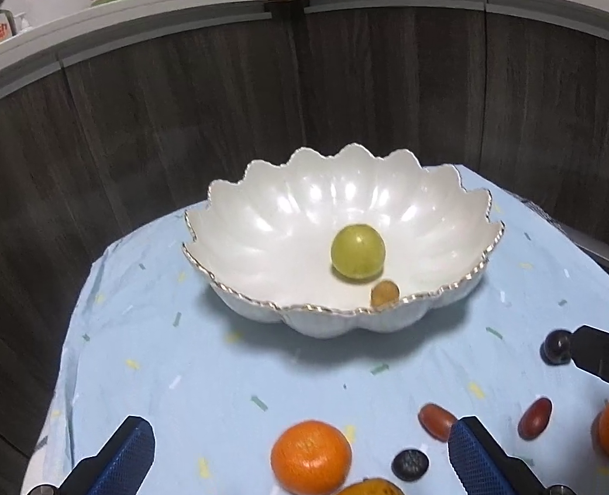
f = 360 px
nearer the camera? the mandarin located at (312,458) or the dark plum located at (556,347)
mandarin

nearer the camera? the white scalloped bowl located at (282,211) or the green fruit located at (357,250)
green fruit

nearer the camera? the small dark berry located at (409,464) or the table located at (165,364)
small dark berry

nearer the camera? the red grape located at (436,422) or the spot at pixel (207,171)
red grape located at (436,422)

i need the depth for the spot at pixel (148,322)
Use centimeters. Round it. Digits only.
30

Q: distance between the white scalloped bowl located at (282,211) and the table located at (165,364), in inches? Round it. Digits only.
8

